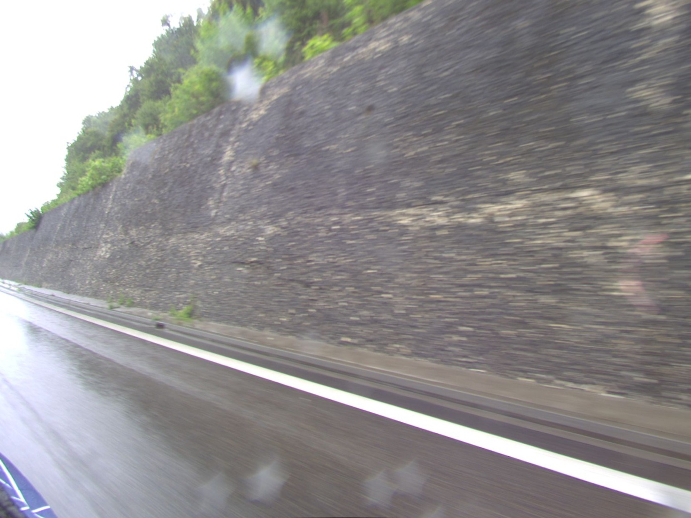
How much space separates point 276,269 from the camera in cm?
867

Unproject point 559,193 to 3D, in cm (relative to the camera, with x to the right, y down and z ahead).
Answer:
(255, -76, 511)

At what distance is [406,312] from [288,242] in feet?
11.3

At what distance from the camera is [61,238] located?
2423 centimetres

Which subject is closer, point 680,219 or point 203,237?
point 680,219

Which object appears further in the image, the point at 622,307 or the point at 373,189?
the point at 373,189

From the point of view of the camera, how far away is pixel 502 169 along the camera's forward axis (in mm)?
5837

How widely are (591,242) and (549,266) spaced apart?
1.66 ft

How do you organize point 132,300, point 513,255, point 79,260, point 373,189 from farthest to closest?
point 79,260, point 132,300, point 373,189, point 513,255

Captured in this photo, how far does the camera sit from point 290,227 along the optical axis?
868cm

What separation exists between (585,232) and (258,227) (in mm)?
6656

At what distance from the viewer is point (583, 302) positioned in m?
4.65

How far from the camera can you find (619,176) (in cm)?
474

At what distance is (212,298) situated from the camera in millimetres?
10116

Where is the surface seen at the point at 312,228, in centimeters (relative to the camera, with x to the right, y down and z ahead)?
(-62, -56, 819)

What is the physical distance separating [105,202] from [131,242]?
6.01m

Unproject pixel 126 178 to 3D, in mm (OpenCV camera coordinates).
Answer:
(-9248, -3300, 18234)

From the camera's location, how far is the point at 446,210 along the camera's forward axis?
6.23 metres

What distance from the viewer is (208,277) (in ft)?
34.7

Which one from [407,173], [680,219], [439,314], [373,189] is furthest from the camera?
[373,189]

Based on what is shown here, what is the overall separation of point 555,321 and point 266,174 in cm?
729

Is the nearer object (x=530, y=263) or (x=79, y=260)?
(x=530, y=263)

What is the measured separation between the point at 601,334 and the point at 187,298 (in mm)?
9474
